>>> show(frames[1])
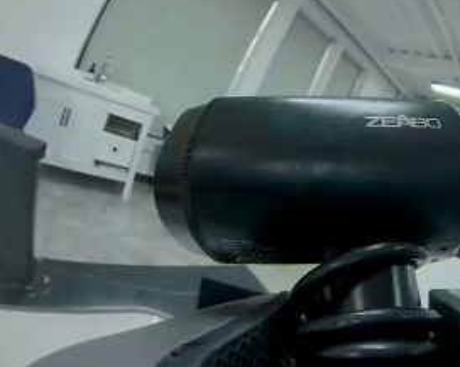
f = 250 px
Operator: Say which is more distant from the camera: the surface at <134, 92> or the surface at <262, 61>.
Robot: The surface at <262, 61>
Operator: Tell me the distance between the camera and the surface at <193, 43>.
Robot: About 2.73 m
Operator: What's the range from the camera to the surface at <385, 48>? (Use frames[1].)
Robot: About 3.21 m
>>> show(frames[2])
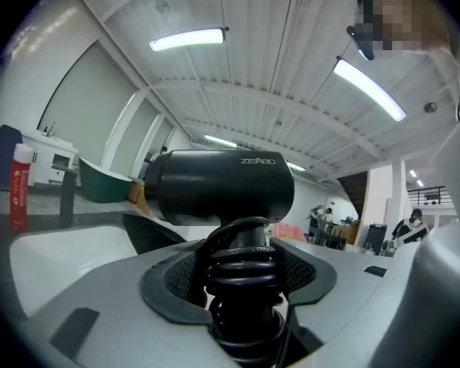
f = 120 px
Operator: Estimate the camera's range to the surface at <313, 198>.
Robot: About 4.52 m
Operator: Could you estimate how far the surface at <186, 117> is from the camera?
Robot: About 3.71 m
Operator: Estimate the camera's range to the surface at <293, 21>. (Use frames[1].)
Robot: About 2.99 m
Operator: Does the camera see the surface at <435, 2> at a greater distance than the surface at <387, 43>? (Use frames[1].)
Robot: Nope
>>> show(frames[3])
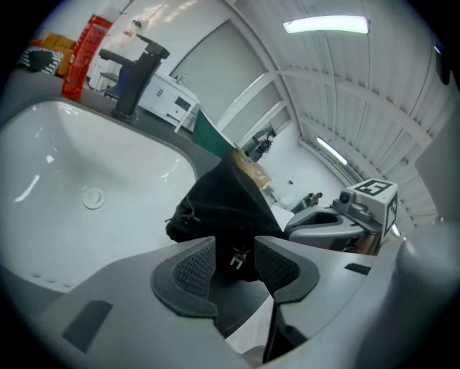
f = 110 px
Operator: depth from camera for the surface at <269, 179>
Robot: About 2.77 m
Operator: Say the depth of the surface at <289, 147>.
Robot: About 4.45 m
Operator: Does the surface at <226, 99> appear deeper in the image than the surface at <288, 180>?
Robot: Nope
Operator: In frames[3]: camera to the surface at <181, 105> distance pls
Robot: About 1.65 m
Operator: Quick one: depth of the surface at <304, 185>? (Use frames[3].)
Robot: About 3.97 m
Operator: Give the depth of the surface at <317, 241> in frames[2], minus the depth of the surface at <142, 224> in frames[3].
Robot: 2.82 m
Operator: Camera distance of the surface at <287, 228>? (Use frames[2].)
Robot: About 1.93 m
